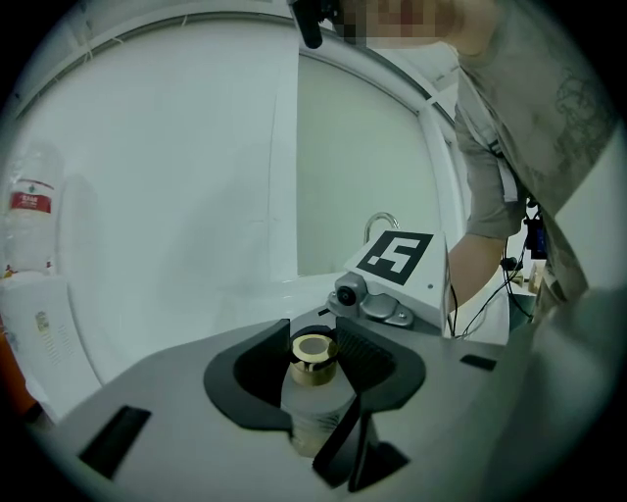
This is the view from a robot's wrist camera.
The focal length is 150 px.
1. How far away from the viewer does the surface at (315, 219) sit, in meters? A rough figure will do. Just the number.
0.70
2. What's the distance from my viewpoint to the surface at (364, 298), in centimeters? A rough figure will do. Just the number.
12
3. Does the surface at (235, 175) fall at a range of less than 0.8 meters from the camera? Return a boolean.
True
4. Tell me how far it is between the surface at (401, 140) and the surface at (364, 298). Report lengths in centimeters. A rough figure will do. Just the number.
156
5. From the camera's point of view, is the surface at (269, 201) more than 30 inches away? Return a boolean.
False
